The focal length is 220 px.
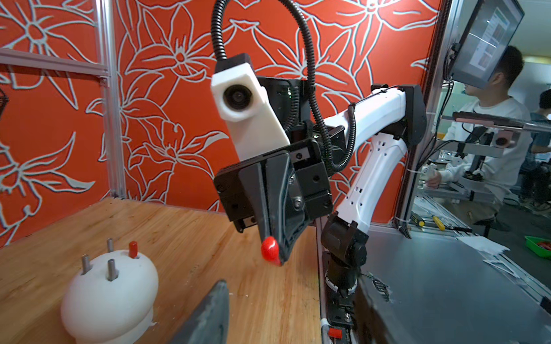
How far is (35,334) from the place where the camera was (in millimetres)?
378

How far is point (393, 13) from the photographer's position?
613mm

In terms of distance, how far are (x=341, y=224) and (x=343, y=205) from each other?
0.036 meters

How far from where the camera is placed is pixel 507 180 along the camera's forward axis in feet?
3.490

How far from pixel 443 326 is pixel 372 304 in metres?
0.510

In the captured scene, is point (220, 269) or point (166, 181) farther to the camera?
point (166, 181)

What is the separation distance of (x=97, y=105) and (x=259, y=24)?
0.596 metres

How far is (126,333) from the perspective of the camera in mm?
358

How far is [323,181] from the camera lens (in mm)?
204

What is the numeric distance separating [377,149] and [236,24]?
554mm

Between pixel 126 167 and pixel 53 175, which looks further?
pixel 126 167

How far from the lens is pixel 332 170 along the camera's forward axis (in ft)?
0.753

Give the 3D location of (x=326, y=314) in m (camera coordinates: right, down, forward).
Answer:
(0.100, 0.257, 0.437)

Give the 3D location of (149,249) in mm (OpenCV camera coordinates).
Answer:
(-305, 176, 575)

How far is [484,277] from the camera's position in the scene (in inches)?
21.88

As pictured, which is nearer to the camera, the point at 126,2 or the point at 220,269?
the point at 220,269

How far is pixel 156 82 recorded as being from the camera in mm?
771

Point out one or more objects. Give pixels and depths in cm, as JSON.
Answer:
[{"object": "white dome", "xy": [105, 307], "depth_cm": 32.9}, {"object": "red sleeve", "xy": [133, 249], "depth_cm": 37.3}]
